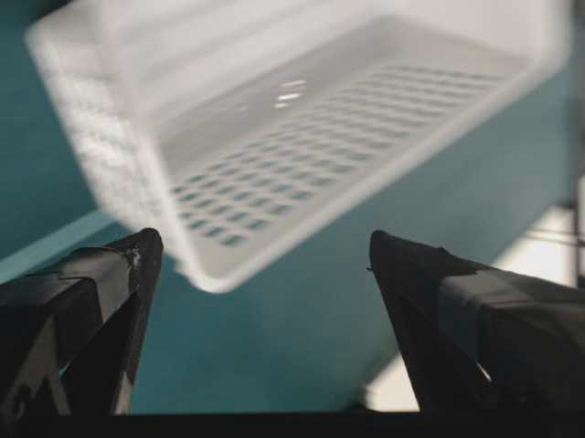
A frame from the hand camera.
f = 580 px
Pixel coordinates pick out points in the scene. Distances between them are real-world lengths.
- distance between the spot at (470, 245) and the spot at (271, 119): 31.3 cm
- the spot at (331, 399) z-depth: 52.1 cm
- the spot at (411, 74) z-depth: 42.2 cm
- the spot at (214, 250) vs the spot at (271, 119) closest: the spot at (214, 250)
